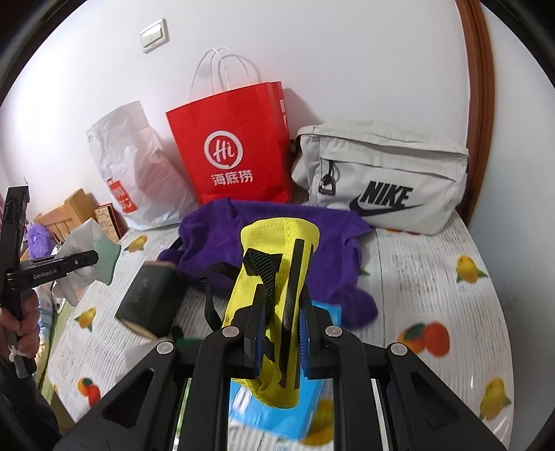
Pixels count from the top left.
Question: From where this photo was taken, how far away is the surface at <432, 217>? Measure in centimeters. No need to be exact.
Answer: 33 centimeters

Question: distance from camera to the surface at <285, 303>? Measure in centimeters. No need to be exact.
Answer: 10 centimeters

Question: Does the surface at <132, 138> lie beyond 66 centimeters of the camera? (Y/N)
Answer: N

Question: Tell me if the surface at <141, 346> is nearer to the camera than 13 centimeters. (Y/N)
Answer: N

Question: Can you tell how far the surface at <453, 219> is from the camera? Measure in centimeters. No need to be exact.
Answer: 37 centimeters

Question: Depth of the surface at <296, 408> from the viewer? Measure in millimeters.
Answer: 146 millimeters

